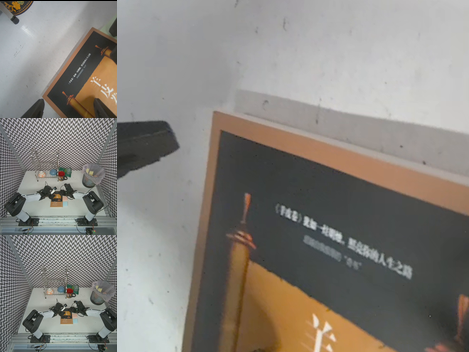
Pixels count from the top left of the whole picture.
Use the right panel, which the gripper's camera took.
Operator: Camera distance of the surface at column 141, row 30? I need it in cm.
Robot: It's about 25.7 centimetres away.
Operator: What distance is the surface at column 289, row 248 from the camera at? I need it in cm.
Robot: Its depth is about 16.2 centimetres.
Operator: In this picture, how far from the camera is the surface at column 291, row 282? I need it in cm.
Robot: The depth is 16.3 centimetres.
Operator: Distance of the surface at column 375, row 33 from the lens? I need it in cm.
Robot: Close to 14.7 centimetres.
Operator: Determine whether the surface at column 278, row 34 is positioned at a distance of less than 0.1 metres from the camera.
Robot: No.
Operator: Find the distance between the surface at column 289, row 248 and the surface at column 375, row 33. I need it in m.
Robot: It comes to 0.071 metres.
